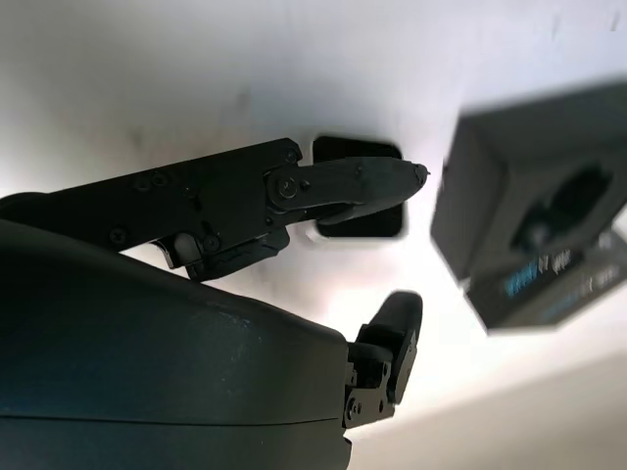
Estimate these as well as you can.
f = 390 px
In terms of depth, which comes first from the camera: pixel (581, 149) or pixel (16, 47)?
(A) pixel (16, 47) (B) pixel (581, 149)
Answer: (A)
Tell me the distance from the camera to pixel (425, 220).
(A) 35.8 centimeters (B) 21.4 centimeters
Answer: (B)
Distance of pixel (489, 54) from the lens?
(A) 14.5 centimeters (B) 6.8 centimeters
Answer: (A)
What depth does the camera see pixel (24, 184) at?
(A) 1.4 centimeters (B) 3.0 centimeters (C) 6.4 centimeters (D) 13.6 centimeters
Answer: (D)
Say the depth of pixel (180, 147).
(A) 33.7 centimeters (B) 21.8 centimeters (C) 14.1 centimeters
Answer: (C)
Estimate the camera's range to pixel (243, 103).
(A) 7.9 centimeters (B) 13.5 centimeters
Answer: (B)
What's the distance between pixel (425, 220) and pixel (581, 149)?
(A) 8.6 centimeters (B) 4.2 centimeters (C) 17.9 centimeters
Answer: (A)
